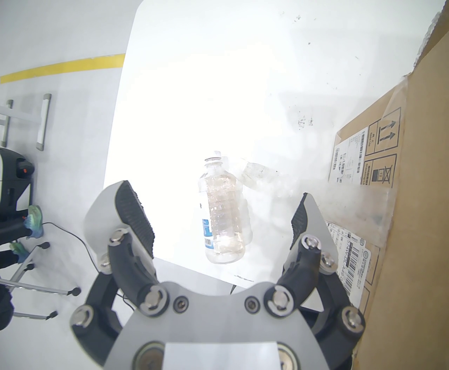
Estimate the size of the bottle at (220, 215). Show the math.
True size ~ 19.7 cm
Edge pixels: (214, 151), (226, 263)
Size in pixels = sqrt((226 - 214)**2 + (263 - 151)**2) = 113 px
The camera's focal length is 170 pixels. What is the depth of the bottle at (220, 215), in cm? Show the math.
Distance = focal length * true size / size in pixels = 170 * 19.7 / 113 = 29.6 cm
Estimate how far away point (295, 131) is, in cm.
28.3
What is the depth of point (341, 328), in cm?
6.0
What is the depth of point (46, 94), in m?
1.262
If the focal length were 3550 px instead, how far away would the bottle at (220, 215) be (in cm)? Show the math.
Distance = focal length * true size / size in pixels = 3550 * 19.7 / 113 = 618.9 cm
